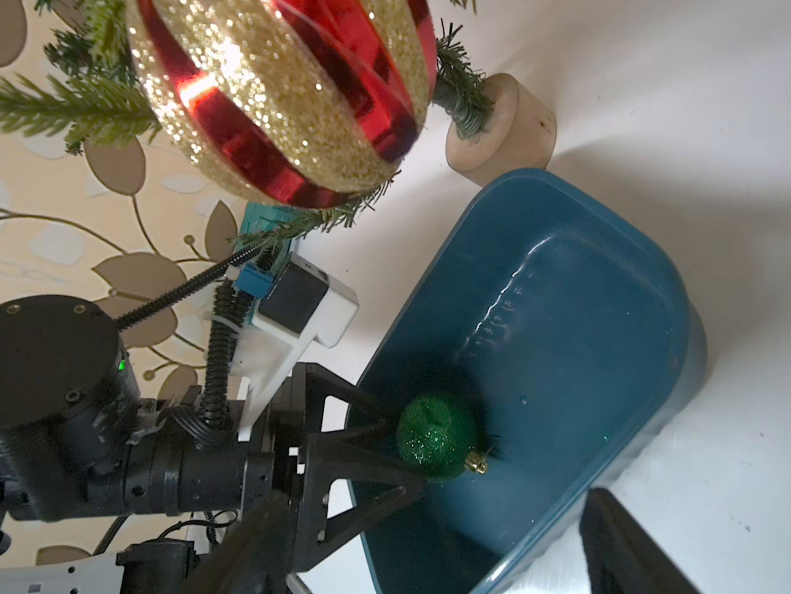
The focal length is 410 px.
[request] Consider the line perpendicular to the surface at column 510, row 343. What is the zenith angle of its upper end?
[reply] ~2 degrees
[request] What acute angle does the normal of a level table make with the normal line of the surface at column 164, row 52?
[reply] ~46 degrees
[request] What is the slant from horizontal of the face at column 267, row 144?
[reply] ~75 degrees
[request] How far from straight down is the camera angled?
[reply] ~55 degrees
